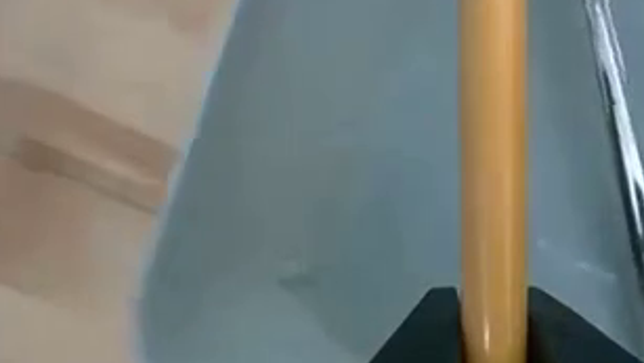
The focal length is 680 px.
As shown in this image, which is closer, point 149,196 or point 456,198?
point 456,198

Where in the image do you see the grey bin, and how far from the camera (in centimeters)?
(290, 215), 19.8 centimeters

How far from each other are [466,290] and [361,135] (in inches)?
4.48

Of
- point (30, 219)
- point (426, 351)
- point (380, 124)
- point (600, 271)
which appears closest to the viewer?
point (426, 351)

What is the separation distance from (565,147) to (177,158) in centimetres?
11.1

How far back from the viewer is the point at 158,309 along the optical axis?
0.205m

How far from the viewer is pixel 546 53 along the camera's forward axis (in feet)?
0.592

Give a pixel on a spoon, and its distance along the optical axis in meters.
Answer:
[491, 152], 0.085 meters

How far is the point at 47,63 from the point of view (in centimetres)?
22.1

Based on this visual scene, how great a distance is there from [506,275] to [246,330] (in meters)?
0.127

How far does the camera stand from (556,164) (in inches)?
7.02

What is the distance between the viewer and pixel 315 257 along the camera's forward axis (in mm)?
195

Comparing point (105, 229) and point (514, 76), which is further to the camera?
point (105, 229)

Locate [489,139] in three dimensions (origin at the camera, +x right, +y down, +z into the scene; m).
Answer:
(0.022, -0.005, 0.086)

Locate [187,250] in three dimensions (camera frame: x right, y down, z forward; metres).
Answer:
(-0.038, 0.020, 0.204)

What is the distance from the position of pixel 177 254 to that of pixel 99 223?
0.084 ft

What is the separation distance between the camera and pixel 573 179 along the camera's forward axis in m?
0.176

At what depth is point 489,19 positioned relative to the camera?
3.47 inches

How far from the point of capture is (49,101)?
21.9 centimetres
